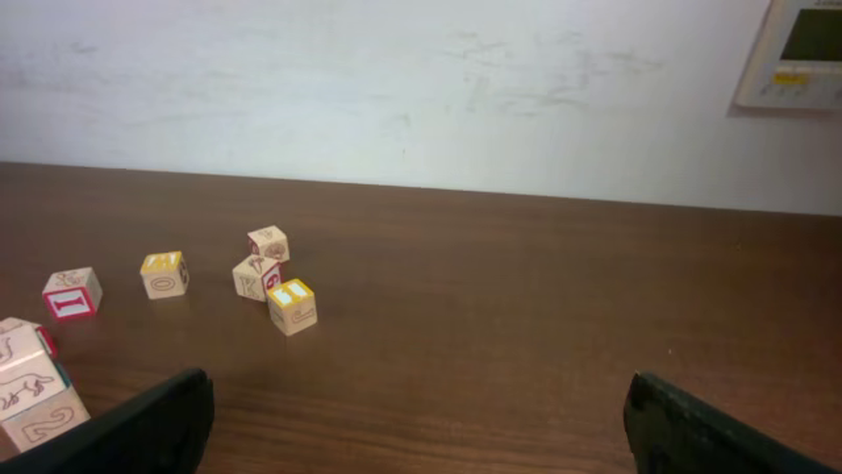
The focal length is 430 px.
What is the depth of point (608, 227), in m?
0.554
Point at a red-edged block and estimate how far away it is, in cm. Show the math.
Location: (71, 294)
Endpoints: (68, 271), (76, 317)
Span in the image = √((76 − 68)² + (317 − 271)²) = 47 px
True span ≈ 4.1 cm
Depth = focal length × true span / span in the image = 430 × 4.1 / 47 = 37.5 cm
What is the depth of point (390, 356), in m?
0.345
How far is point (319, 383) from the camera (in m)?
0.316
